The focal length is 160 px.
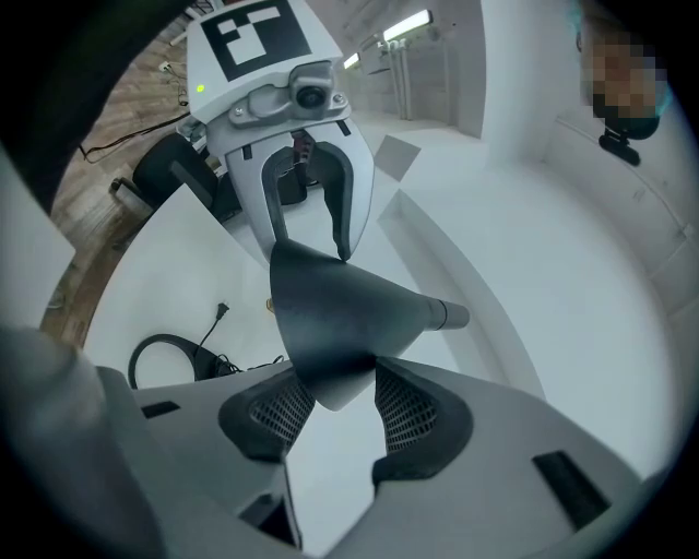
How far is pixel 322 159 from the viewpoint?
0.120 metres

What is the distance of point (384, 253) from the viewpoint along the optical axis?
78.5 cm

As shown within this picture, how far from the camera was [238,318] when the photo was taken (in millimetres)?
413

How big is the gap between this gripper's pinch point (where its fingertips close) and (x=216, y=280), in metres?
0.441

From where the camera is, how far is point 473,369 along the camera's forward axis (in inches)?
17.45

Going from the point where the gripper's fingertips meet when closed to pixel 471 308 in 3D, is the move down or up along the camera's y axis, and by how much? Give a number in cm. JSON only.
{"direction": "down", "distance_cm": 7.0}

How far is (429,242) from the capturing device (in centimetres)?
72.9

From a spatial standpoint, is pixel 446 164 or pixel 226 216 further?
pixel 226 216

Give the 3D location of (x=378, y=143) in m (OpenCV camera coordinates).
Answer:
(0.309, -1.416, 1.457)

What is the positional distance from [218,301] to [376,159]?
3.853 feet

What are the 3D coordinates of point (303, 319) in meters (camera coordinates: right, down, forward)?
(-0.022, 0.020, 0.075)

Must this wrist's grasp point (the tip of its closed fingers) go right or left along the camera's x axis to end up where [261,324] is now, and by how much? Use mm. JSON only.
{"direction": "left", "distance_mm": 288}

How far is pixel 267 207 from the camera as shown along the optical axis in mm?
99

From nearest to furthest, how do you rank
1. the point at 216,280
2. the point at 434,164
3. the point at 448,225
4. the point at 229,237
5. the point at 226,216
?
1. the point at 216,280
2. the point at 229,237
3. the point at 448,225
4. the point at 434,164
5. the point at 226,216

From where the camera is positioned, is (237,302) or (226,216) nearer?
(237,302)

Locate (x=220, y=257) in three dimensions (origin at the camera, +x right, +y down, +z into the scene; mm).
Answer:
(-380, -59, 412)

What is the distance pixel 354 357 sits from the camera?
0.103m

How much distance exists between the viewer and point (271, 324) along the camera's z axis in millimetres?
559

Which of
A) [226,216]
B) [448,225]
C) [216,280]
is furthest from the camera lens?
[226,216]

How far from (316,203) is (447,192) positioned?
2.212ft

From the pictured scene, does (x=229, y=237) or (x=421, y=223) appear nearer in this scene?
(x=229, y=237)

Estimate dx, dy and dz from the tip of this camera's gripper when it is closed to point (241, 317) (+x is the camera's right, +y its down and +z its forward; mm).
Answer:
(-309, 65, 323)

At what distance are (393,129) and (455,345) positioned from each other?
2571mm

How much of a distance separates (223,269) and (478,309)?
85.9cm

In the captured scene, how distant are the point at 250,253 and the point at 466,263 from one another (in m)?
0.933

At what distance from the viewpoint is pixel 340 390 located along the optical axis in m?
0.099

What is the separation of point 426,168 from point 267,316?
1023mm
